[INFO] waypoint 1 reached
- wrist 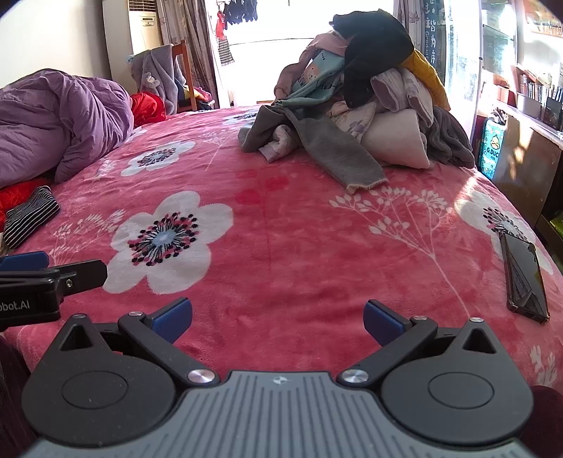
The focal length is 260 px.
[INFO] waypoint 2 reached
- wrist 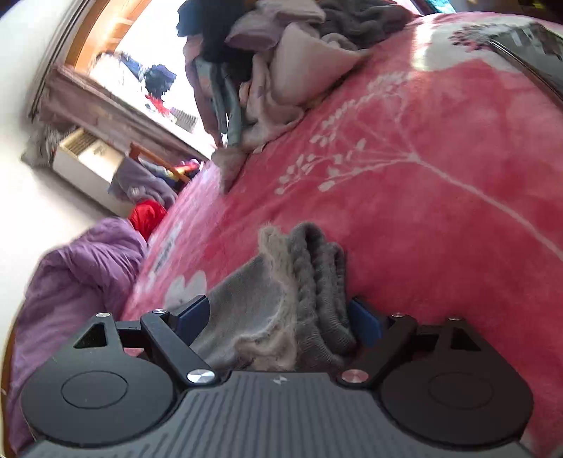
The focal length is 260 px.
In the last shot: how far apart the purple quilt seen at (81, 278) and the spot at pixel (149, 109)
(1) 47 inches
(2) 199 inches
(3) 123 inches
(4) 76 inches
(4) 76 inches
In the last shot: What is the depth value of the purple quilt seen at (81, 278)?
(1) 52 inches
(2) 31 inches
(2) 31 inches
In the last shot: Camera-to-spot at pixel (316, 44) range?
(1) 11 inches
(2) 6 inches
(1) 11 inches
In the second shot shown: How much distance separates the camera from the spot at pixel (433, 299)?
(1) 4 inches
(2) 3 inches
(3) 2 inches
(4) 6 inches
(1) 4 inches
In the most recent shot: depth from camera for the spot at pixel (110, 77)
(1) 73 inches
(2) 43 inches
(1) 73 inches
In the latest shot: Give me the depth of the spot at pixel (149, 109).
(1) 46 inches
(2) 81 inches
(2) 81 inches
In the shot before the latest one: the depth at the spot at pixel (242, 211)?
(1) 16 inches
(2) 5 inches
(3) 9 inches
(1) 16 inches
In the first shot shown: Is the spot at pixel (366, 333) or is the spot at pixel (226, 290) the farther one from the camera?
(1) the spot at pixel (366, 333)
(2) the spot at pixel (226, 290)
(2) the spot at pixel (226, 290)
